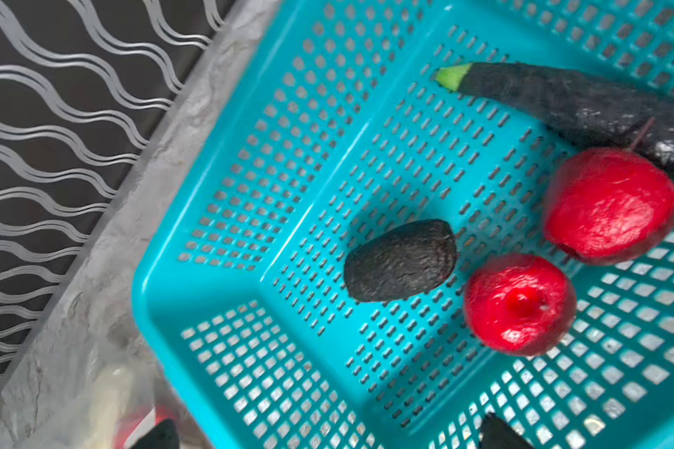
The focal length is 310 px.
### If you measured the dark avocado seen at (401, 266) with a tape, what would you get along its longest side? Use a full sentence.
At its longest, the dark avocado seen at (401, 266) measures roughly 3.2 inches.

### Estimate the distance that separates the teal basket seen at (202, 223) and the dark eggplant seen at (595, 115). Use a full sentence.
The estimated distance from the dark eggplant seen at (595, 115) to the teal basket seen at (202, 223) is 10.1 inches.

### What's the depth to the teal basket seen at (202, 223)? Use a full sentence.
The depth at the teal basket seen at (202, 223) is 8.5 inches.

